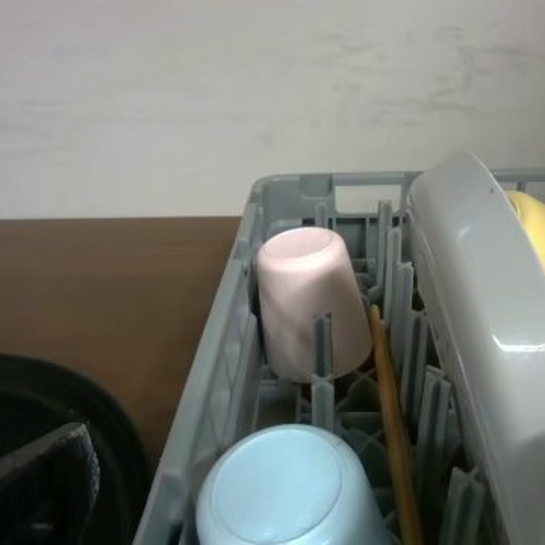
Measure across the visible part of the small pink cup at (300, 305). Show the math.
Real span ≈ 6.4 cm
Edges: (262, 313), (359, 294)
Span in pixels = √((359 − 262)² + (313 − 294)²) = 99 px
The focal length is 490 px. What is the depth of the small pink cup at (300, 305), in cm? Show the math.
Depth = focal length × real span / span in pixels = 490 × 6.4 / 99 = 31.7 cm
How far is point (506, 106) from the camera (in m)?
0.56
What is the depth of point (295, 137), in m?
0.58
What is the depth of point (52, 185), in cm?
61.7
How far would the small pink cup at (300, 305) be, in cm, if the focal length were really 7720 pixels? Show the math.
Depth = focal length × real span / span in pixels = 7720 × 6.4 / 99 = 499.1 cm
